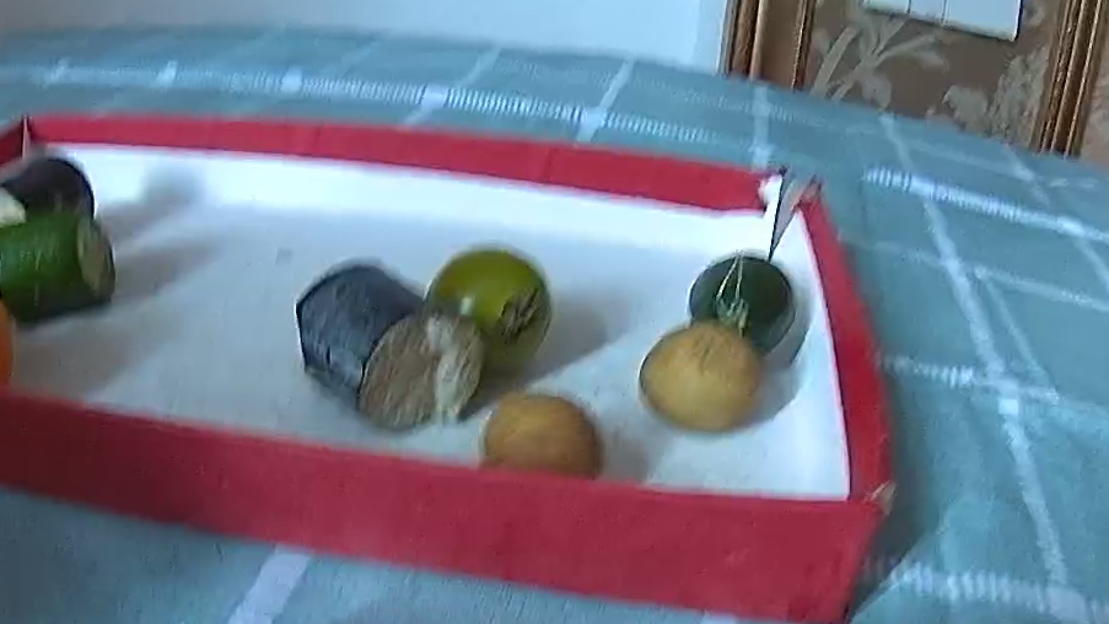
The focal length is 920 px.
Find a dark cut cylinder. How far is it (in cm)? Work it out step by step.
Position in the image: (399, 361)
Opposite edges: (301, 299), (468, 400)
Size in pixels = √((468 − 301)² + (400 − 299)²) = 195 px
Actual size ≈ 4.9 cm
Distance from the camera = focal length × actual size ÷ size in pixels = 920 × 4.9 ÷ 195 = 23.1 cm
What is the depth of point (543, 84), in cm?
53.2
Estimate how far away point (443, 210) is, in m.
0.333
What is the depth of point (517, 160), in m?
0.326
